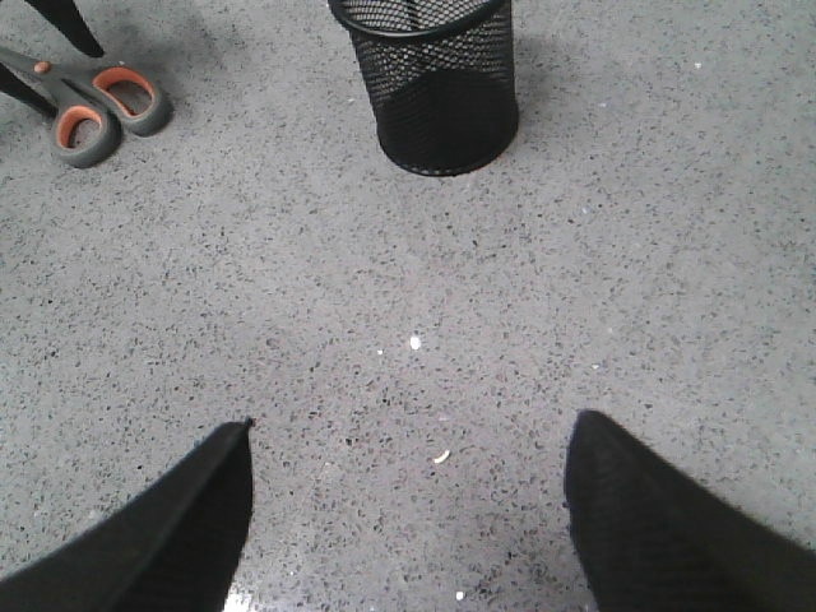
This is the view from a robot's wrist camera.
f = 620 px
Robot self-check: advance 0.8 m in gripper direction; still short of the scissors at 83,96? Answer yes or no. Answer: no
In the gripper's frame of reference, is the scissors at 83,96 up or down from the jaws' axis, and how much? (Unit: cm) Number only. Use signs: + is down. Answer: -4.6
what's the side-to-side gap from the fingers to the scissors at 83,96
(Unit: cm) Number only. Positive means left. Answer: 21.4
